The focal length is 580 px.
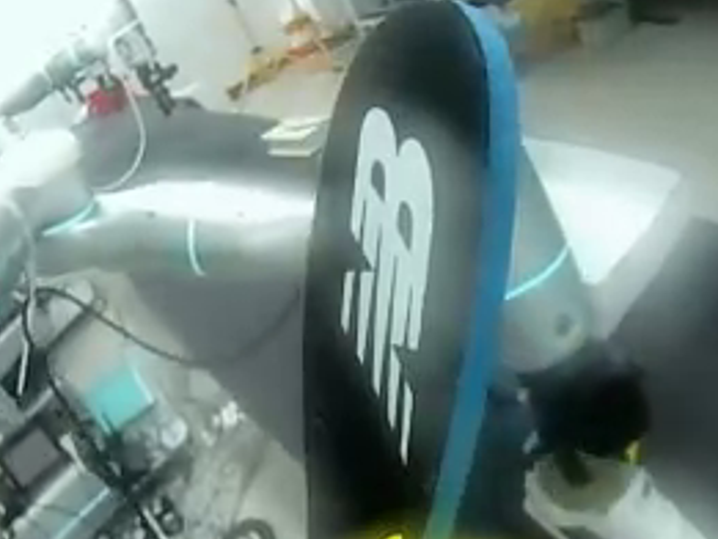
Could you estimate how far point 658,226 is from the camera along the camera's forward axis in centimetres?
74.8

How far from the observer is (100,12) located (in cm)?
143.8

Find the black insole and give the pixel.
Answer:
(403, 295)

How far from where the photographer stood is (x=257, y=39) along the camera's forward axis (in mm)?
4790

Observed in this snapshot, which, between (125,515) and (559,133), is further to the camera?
(559,133)

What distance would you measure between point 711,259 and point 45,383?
2.390 m

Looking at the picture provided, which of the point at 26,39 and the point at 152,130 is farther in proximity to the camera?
the point at 26,39

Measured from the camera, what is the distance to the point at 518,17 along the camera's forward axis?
310.9cm

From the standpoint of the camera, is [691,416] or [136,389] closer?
[691,416]

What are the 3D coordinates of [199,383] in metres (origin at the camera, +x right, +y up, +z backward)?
(-0.661, -0.454, -2.296)

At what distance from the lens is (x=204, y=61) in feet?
15.045

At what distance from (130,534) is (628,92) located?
10.075ft

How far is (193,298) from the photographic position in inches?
49.37

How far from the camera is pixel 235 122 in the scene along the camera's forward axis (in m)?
2.081

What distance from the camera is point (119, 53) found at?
1488 mm

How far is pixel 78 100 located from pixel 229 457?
325.8cm

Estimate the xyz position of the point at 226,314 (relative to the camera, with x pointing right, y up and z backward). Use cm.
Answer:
(-26.6, -8.7, -114.8)

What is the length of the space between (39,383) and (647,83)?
129.66 inches
